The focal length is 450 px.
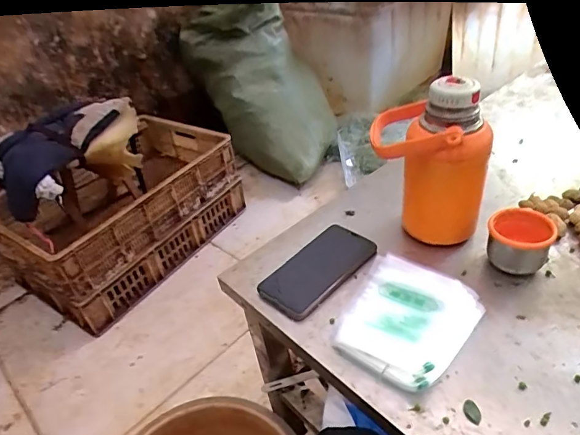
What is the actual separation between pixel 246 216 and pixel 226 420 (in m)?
0.82

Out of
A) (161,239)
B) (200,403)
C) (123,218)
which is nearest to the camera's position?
(200,403)

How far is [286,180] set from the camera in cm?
165.6

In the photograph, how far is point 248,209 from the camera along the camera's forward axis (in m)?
1.53

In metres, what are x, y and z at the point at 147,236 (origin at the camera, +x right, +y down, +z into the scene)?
(-0.388, 0.051, 1.228)

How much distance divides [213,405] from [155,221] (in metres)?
0.59

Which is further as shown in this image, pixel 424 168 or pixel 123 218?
pixel 123 218

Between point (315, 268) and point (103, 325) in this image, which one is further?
point (103, 325)

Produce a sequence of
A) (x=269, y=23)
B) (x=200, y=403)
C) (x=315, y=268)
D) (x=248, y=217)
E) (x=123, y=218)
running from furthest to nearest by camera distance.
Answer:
(x=269, y=23)
(x=248, y=217)
(x=123, y=218)
(x=200, y=403)
(x=315, y=268)

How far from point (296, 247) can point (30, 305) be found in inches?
42.58

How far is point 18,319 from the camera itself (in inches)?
50.76

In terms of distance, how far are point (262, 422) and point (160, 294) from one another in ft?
1.95

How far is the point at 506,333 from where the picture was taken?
0.47 meters

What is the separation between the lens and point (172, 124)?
1.61 metres

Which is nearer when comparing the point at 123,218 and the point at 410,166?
the point at 410,166

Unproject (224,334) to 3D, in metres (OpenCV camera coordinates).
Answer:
(-0.163, 0.291, 1.116)

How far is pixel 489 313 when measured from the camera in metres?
0.50

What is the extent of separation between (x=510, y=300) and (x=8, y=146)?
136.0 cm

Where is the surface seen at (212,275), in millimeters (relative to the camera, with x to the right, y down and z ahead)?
(-233, 175, 1355)

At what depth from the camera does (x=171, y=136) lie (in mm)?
1617

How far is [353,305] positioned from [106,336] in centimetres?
88.7

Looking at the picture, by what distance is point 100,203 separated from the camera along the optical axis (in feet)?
4.97

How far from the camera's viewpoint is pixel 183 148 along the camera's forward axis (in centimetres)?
167.5
